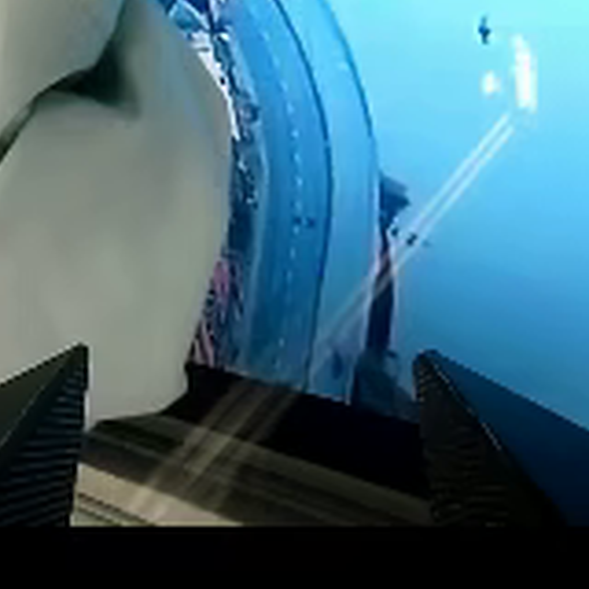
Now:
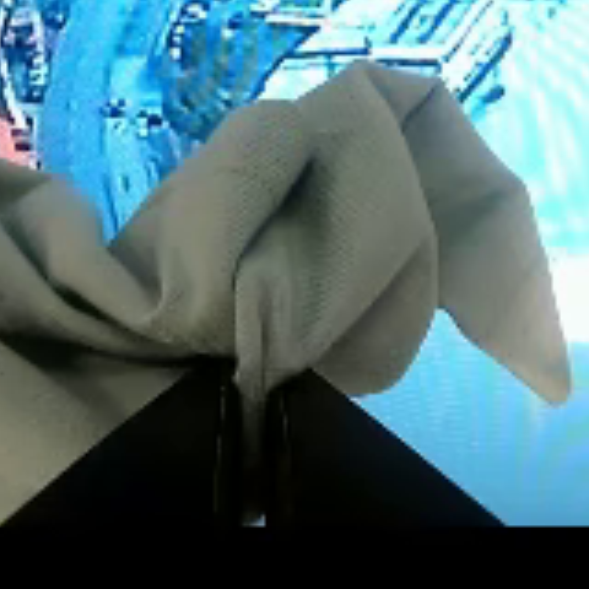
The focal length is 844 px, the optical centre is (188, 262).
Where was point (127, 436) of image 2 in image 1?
on the gripper
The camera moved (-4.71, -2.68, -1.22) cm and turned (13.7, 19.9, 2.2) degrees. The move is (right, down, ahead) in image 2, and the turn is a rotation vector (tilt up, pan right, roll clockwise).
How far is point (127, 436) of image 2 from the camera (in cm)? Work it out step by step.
In image 1: it moves with the camera, so can't triangulate
Depth ≈ 11.2 cm
